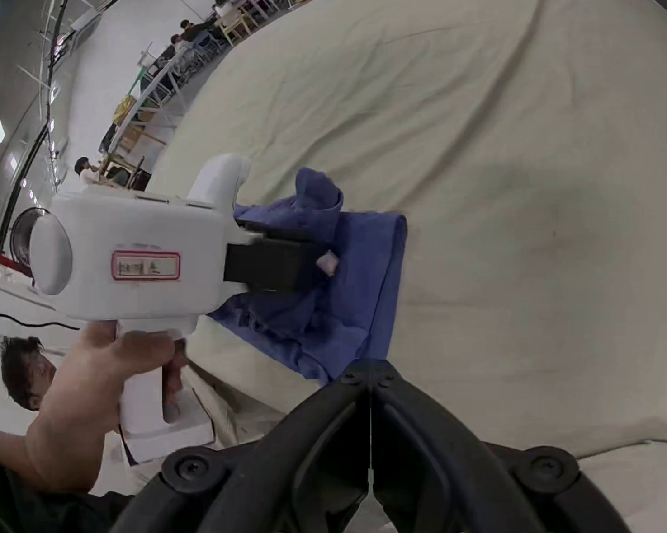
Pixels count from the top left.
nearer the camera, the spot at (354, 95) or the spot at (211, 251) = the spot at (211, 251)
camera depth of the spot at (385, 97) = 0.302 meters
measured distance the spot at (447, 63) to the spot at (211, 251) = 0.381 meters
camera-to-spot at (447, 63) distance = 0.265 meters
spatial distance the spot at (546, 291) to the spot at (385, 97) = 0.314 meters
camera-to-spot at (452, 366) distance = 0.181 meters
